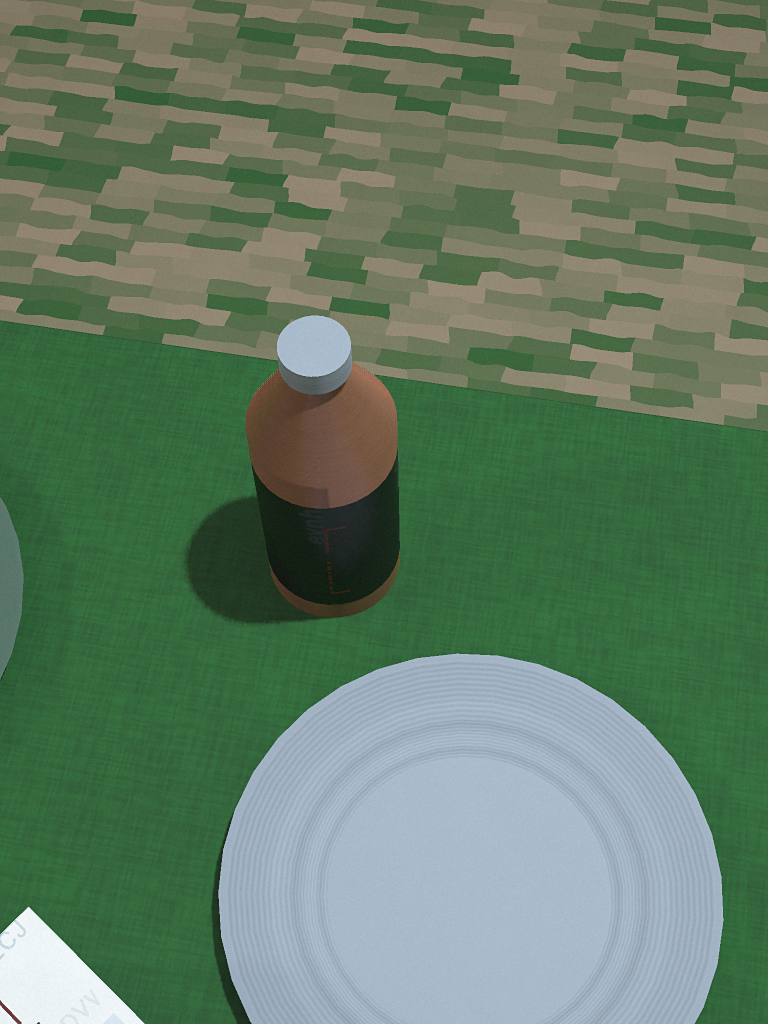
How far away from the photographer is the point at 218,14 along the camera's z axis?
2.27m

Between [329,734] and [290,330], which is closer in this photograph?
[290,330]

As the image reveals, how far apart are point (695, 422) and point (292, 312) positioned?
1234 mm

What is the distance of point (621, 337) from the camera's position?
198.4 cm

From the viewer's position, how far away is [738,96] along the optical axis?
217.8 centimetres

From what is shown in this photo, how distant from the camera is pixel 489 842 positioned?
716mm

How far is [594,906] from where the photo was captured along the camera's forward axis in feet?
2.30

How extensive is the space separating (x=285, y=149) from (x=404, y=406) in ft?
4.55

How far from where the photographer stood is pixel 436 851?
0.71 metres

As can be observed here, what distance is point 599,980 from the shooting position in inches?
26.93

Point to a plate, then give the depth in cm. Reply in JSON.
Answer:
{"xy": [469, 858], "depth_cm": 71.3}

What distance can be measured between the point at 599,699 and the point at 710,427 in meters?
0.18

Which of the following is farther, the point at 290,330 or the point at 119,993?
the point at 119,993

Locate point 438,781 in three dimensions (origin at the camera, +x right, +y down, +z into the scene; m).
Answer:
(0.025, 0.126, 0.731)

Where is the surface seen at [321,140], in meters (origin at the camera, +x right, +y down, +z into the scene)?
(-0.086, -0.511, 2.152)

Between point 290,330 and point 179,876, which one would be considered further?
point 179,876

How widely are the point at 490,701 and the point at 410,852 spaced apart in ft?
0.27

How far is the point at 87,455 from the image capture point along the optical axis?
0.83 m
